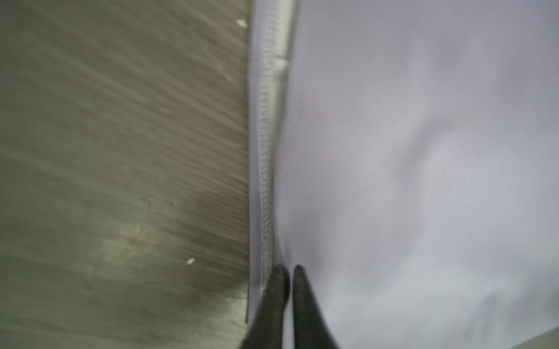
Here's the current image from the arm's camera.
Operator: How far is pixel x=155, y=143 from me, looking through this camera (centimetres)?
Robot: Looks like 7.7 centimetres.
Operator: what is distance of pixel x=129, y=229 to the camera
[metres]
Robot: 0.076 metres, roughly.
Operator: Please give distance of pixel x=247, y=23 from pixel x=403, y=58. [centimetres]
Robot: I'd say 7.0 centimetres.
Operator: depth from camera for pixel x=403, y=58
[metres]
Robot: Close to 0.088 metres.
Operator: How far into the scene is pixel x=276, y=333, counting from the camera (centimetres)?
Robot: 5.9 centimetres.
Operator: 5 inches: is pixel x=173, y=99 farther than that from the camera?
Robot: No
